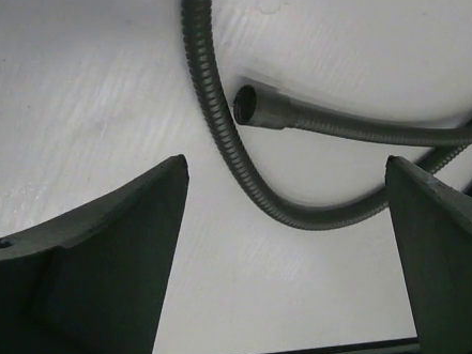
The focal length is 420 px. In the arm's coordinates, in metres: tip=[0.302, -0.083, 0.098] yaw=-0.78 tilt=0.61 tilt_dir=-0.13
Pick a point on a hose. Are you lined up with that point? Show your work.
Hose: at (260, 108)
Going straight down, the gripper lands at: (214, 84)
Gap right in the picture: about 0.020 m
Gap up in the picture: about -0.014 m
Picture right, in the arm's axes = (cos(yaw), sin(yaw)) = (cos(-0.78), sin(-0.78)) = (0.711, -0.703)
Picture up, in the arm's axes = (-sin(yaw), cos(yaw)) = (0.703, 0.711)
Move = gap right * picture right + gap up * picture up = 0.020 * (0.711, -0.703) + (-0.014) * (0.703, 0.711) = (0.004, -0.024) m
Target = tip + move = (0.302, -0.083) + (0.004, -0.024) = (0.306, -0.107) m
Distance to move = sqrt(0.004^2 + (-0.024)^2) = 0.024 m
Lined up (within 0.02 m)? 0.024 >= 0.02, so no
